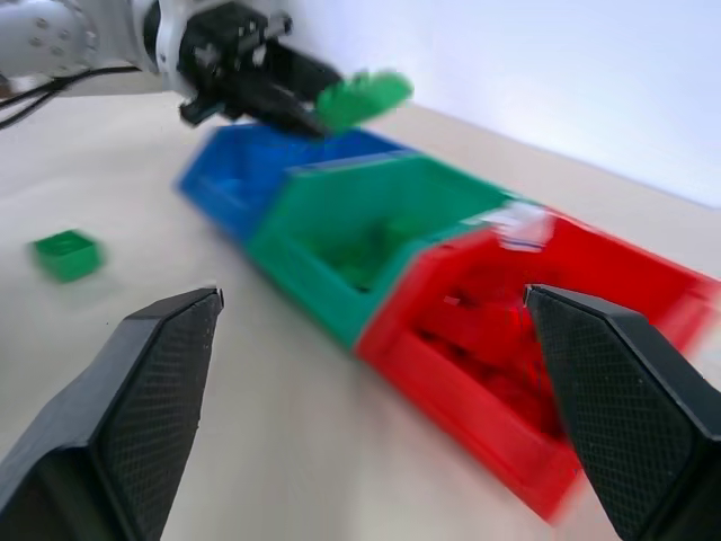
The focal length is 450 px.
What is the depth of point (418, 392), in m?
0.242
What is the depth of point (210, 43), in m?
0.267
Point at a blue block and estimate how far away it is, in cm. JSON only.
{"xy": [233, 180], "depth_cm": 40.4}
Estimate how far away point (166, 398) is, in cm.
7.2
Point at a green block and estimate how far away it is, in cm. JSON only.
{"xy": [69, 256], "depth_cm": 30.6}
